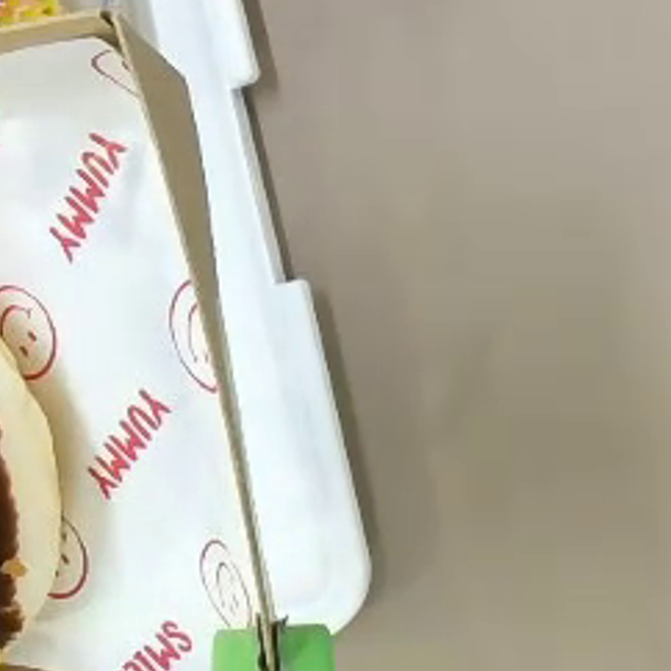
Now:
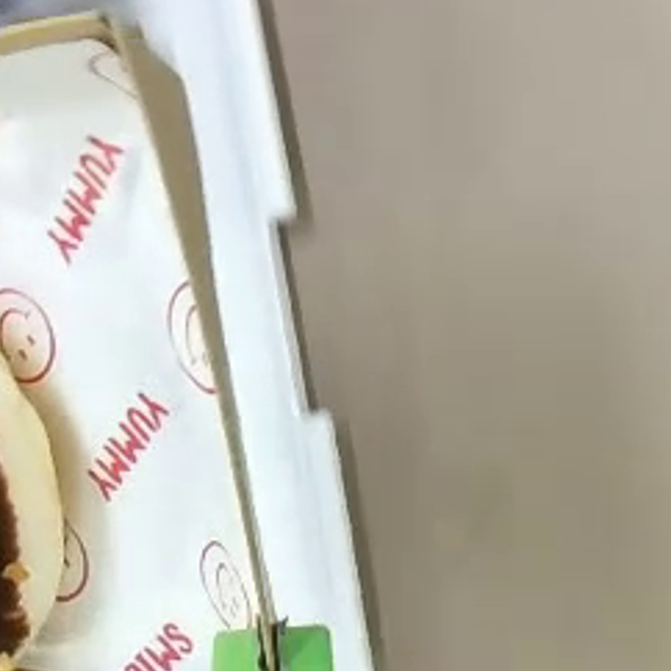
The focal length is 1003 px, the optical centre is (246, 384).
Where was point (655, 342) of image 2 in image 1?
[639, 185]
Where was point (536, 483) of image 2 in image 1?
[525, 341]
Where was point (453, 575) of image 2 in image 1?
[445, 443]
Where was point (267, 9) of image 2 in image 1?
out of view
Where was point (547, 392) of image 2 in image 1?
[530, 244]
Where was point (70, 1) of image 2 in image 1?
out of view
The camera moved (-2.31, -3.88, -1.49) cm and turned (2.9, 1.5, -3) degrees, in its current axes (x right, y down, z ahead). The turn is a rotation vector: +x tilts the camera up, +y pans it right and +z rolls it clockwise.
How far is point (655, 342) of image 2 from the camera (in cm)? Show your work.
Match in image 1: (639, 185)
Lens distortion: too large to triangulate
Depth ~ 44.3 cm
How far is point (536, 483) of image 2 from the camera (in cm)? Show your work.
Match in image 1: (525, 341)
Lens distortion: too large to triangulate
Depth ~ 47.3 cm
